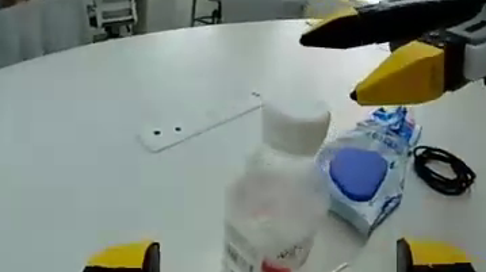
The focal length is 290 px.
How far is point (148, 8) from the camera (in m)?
2.864
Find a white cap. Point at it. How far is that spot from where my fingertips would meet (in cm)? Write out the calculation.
Where the fingertips would meet: at (273, 229), depth ≈ 12.4 cm
White cap: at (295, 122), depth ≈ 12.5 cm
Ahead = object depth - fingertip depth = 12.5 - 12.4 = 0.1 cm
Right of the fingertips ≈ 1.0 cm
Down from the fingertips ≈ -4.9 cm
Straight-line distance = sqrt(ahead^2 + right^2 + down^2) = sqrt(0.1^2 + 1.0^2 + (-4.9)^2) = 5.0 cm
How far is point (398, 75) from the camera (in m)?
0.127
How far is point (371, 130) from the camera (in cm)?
45.7
